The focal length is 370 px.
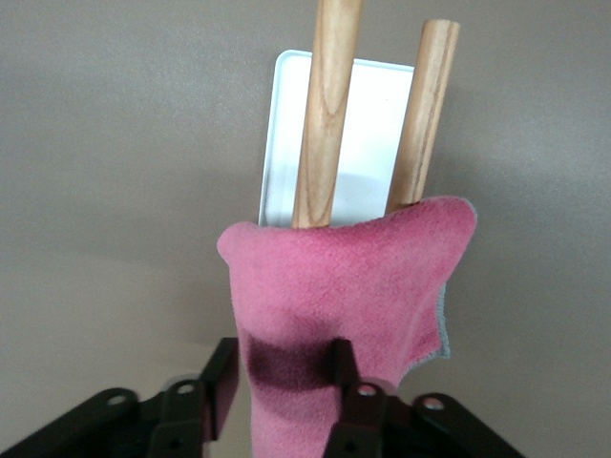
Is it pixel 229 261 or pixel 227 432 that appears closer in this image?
pixel 229 261

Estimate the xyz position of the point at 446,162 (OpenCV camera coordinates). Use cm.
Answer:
(9.7, -5.0, 26.1)

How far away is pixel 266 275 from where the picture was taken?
0.484ft

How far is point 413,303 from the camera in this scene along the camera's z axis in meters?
0.17

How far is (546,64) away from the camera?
242 mm

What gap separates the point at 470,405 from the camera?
0.31 metres

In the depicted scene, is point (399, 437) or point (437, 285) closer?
point (399, 437)

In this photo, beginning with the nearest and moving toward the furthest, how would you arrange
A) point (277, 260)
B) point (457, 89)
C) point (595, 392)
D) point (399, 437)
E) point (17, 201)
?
point (399, 437), point (277, 260), point (457, 89), point (17, 201), point (595, 392)

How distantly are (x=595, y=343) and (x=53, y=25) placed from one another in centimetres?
46.2

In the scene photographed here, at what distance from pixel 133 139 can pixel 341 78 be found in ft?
0.64

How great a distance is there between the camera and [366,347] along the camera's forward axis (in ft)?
0.52

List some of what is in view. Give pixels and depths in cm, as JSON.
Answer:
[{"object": "white tray", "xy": [368, 124], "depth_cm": 25.1}]

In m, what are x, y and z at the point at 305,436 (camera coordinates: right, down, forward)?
(-0.001, 0.087, 0.157)

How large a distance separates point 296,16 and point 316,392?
0.22 metres

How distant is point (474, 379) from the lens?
1.002 ft

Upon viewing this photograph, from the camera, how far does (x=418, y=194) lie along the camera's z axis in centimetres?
16.6

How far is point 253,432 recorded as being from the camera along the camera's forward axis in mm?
168

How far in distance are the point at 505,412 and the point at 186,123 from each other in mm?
347
